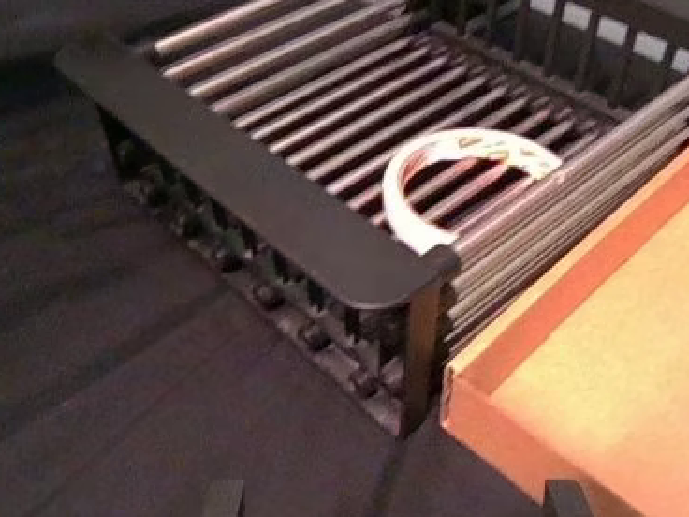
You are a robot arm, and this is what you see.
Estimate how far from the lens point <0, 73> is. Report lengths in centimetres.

49.9 centimeters

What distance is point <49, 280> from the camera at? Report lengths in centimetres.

35.8 centimeters

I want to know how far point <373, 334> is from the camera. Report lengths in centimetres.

30.0 centimeters

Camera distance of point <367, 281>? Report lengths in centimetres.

22.8 centimeters

